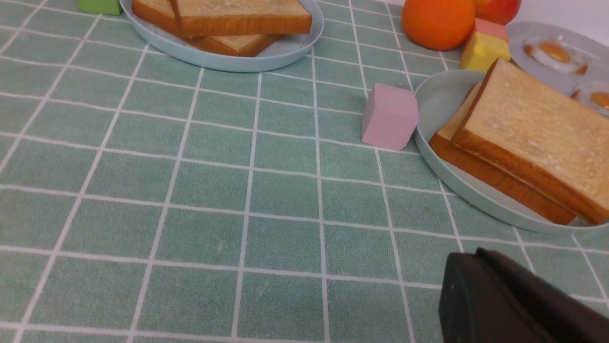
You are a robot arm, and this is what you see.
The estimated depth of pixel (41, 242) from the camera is 22.9 centimeters.
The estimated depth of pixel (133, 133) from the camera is 30.2 centimeters.
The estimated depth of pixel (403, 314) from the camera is 24.9 centimeters.
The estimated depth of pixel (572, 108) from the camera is 36.1 centimeters.
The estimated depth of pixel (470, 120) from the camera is 31.8 centimeters.
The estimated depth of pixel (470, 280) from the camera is 9.9 centimeters.
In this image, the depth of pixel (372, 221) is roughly 29.5 centimeters.
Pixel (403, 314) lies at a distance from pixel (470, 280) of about 16.1 centimeters.
